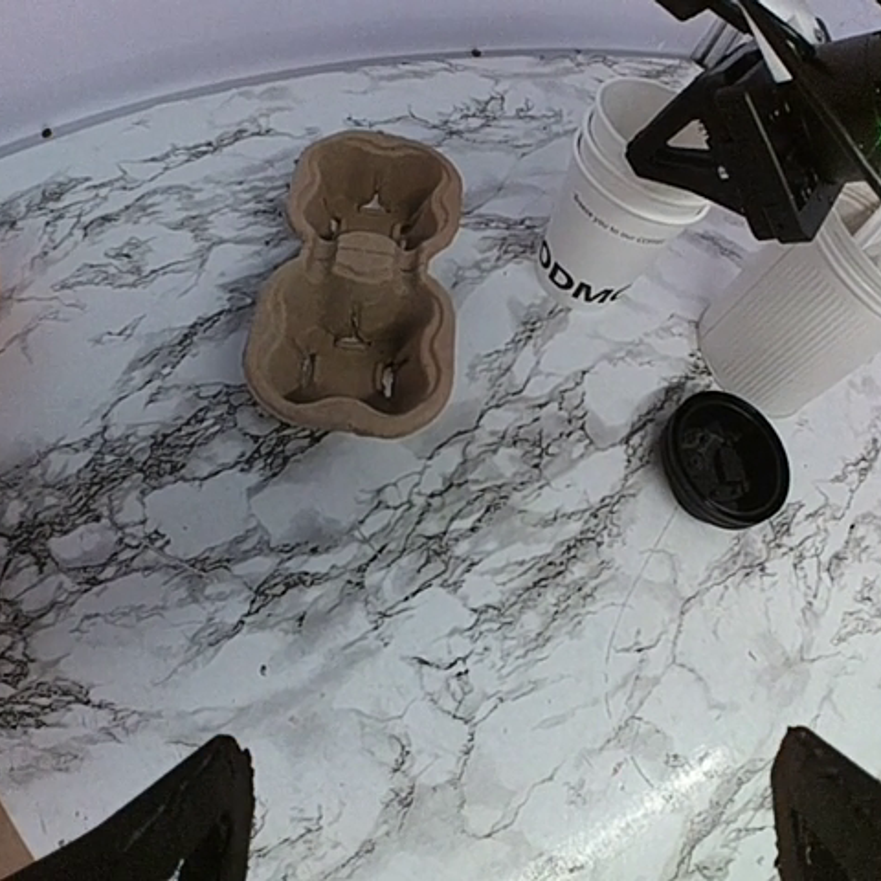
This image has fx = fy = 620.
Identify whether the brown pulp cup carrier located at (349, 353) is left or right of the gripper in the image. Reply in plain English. To bring the tool in line with the brown pulp cup carrier located at (349, 353), nudge it left.
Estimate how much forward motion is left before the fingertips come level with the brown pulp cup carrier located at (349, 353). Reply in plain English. The brown pulp cup carrier located at (349, 353) lies ahead of the gripper tips, along the gripper axis, by 0.275 m.
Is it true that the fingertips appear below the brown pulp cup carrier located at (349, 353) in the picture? Yes.
